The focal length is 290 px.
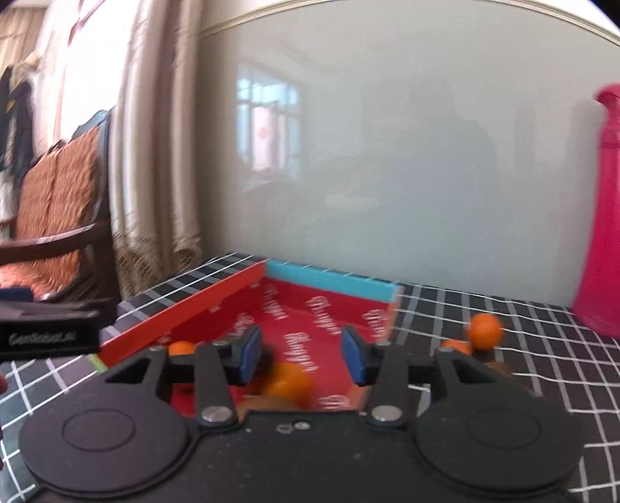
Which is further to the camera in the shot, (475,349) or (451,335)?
(451,335)

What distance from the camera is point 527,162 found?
333 mm

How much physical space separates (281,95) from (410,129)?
0.250 metres

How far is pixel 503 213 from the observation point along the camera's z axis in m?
0.376

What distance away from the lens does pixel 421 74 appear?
1.213 feet

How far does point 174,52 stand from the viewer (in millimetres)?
452

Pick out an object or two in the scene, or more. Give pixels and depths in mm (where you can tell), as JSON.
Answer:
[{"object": "tall pink bottle", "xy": [605, 217]}, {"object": "smaller orange", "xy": [182, 347]}, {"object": "black block", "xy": [47, 337]}, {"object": "shallow box", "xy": [217, 306], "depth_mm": 282}]

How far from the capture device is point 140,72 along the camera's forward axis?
0.427 meters

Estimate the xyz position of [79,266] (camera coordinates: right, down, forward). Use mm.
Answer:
(-587, 8, 591)

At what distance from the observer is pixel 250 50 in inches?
18.94

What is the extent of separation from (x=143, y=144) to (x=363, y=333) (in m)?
0.537

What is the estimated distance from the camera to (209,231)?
2.139 feet

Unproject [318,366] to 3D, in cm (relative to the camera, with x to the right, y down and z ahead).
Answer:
(1.4, 9.4, 25.1)

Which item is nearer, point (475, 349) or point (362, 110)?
point (475, 349)

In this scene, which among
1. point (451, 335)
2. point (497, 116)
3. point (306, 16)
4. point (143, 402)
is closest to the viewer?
point (143, 402)

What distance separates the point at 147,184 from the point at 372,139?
44.6cm

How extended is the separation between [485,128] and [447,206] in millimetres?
149

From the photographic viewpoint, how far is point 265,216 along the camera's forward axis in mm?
574
